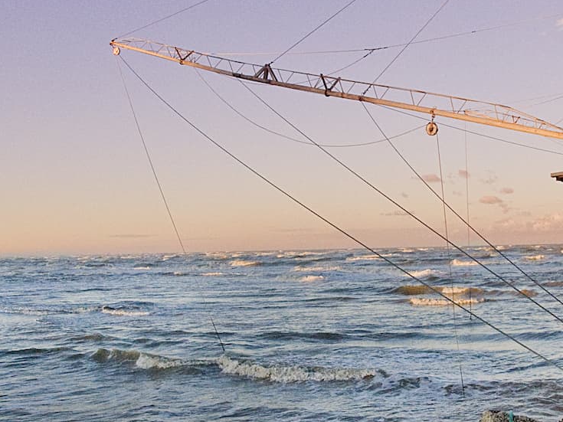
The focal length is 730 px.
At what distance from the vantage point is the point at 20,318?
139ft

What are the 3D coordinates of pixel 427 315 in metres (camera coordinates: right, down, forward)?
(7.75, 5.54, 37.78)

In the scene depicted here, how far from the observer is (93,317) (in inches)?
1653

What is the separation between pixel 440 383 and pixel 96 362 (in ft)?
41.2

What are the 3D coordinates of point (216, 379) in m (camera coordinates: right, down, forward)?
(-1.88, 5.15, 22.62)

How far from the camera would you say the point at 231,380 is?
2239cm

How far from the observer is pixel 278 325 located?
3523 cm

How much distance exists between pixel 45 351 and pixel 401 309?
1978 cm

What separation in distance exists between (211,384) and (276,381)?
1.89m

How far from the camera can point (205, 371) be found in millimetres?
24006

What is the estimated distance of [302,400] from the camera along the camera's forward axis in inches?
743

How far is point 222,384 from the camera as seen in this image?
21.8 m

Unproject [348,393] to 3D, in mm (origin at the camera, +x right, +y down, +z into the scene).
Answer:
(1875, 4968, 19648)

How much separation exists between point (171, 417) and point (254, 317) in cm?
2147

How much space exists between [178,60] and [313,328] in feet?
67.8

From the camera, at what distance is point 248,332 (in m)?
33.0

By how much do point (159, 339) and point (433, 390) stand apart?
15351mm

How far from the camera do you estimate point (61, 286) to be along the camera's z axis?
72.0 metres
